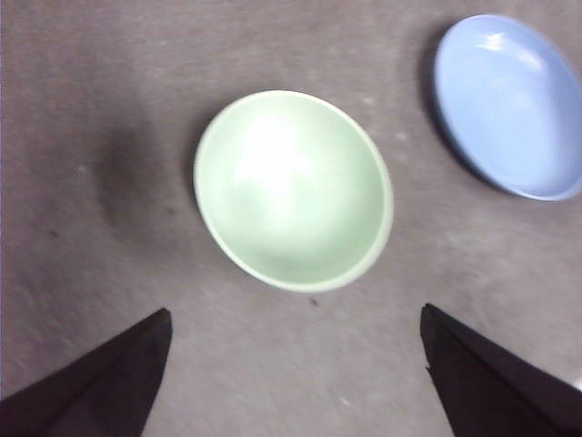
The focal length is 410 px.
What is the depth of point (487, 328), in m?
0.36
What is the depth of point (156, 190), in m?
0.30
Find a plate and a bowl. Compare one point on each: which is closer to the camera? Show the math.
Plate: at (514, 105), depth ≈ 43.9 cm
Bowl: at (294, 189), depth ≈ 32.5 cm
Comparison: 32.5 < 43.9
Closer: bowl
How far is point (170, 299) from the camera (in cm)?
28.2
